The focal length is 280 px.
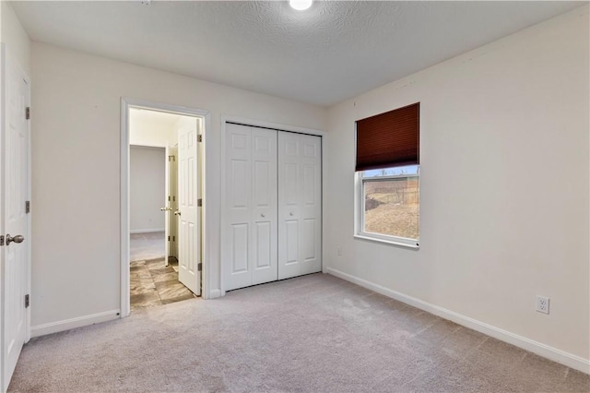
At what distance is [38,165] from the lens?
2.31 meters

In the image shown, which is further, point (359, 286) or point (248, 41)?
point (359, 286)

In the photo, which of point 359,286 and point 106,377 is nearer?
point 106,377

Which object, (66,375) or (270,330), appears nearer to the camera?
(66,375)

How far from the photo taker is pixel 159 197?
8.63 meters

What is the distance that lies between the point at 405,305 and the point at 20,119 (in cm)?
365

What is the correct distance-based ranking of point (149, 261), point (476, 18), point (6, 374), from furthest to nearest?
1. point (149, 261)
2. point (476, 18)
3. point (6, 374)

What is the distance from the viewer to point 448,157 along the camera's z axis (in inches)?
105

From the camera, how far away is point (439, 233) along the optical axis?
273 cm

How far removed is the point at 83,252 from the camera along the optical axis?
98.2 inches

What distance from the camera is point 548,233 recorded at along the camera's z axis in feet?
6.73

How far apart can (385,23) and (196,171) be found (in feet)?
7.61

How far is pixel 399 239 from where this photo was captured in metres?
3.19

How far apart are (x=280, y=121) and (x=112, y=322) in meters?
2.81

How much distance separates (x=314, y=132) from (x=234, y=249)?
1.93m

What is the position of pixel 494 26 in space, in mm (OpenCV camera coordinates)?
(1472, -1254, 2102)

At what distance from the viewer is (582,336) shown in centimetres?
190

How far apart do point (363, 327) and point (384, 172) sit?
172 cm

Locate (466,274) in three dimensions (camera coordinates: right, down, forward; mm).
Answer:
(1520, 692, 2533)

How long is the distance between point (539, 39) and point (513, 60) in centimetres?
19

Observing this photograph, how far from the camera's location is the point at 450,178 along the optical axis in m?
2.64

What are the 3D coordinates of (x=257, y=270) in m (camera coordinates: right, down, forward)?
(-0.47, 0.94, 3.61)

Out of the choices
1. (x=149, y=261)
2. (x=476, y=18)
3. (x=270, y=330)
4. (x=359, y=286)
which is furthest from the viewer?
(x=149, y=261)
